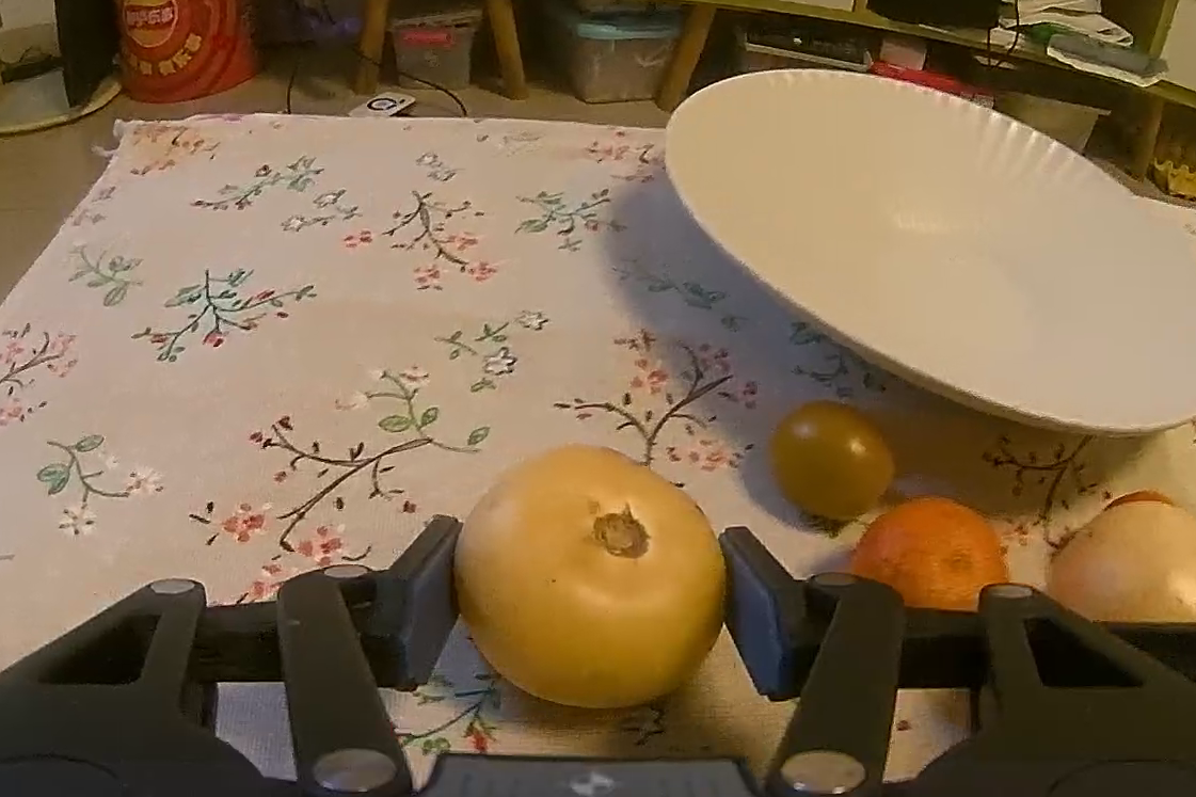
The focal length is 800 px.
[request] Which is the more distant of the white plate and the large yellow fruit @ (x=588, y=572)?
A) the white plate
B) the large yellow fruit
[reply] A
[request] the large yellow fruit @ (x=588, y=572) how wide
A) 7.2 cm
B) 4.7 cm
[reply] B
[request] What's the straight distance from the large yellow fruit @ (x=588, y=572) over to the white plate @ (x=985, y=265)?
A) 22.7 cm
B) 32.0 cm
[reply] A
